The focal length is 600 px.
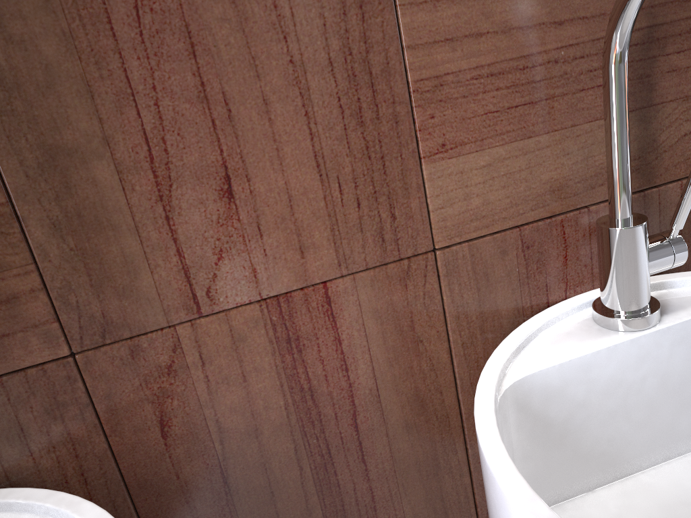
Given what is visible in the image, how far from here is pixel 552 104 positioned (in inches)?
20.7

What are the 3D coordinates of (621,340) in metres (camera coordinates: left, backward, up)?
(-0.24, -0.52, -0.07)

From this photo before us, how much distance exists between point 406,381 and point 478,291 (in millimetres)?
109

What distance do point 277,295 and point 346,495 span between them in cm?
22

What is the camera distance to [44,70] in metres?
0.42

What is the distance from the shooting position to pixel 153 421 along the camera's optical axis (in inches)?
20.2

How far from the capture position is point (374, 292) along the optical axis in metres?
0.53

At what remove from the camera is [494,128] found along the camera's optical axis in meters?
0.52

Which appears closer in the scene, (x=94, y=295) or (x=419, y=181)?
(x=94, y=295)

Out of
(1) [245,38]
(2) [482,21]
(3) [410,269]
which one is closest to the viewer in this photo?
(1) [245,38]

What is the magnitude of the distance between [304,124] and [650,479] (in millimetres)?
449

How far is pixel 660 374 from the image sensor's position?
0.54 metres

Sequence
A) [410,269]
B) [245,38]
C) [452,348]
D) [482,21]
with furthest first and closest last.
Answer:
[452,348] > [410,269] > [482,21] > [245,38]

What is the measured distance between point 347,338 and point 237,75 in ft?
0.79

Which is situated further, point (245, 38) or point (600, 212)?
point (600, 212)

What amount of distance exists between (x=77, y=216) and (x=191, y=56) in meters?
0.15

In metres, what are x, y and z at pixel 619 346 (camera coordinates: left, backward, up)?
(-0.24, -0.52, -0.08)

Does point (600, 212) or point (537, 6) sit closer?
point (537, 6)

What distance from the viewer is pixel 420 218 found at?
1.72ft

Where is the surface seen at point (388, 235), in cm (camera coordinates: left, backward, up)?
(-4, -52, 2)

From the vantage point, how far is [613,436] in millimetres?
544

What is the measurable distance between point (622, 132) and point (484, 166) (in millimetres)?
113

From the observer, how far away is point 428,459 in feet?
1.97
